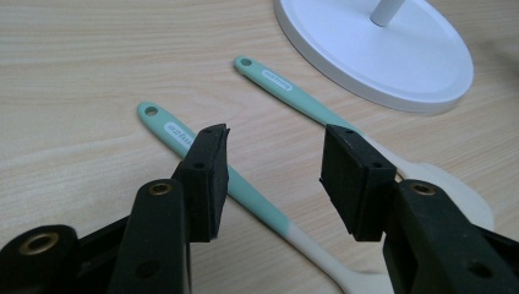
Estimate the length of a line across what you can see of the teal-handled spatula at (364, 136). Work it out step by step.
Actual span ~ 21.1 cm
Edges: (239, 56), (492, 218)
Span in pixels = sqrt((492 - 239)**2 + (218 - 56)**2) = 300 px
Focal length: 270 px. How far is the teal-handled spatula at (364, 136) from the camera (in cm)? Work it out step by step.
Distance = focal length * actual span / span in pixels = 270 * 21.1 / 300 = 19.0 cm
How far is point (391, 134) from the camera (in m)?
0.201
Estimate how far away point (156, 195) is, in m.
0.070
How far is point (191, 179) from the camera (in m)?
0.077
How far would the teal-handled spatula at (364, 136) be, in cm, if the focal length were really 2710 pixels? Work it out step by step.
Distance = focal length * actual span / span in pixels = 2710 * 21.1 / 300 = 190.6 cm
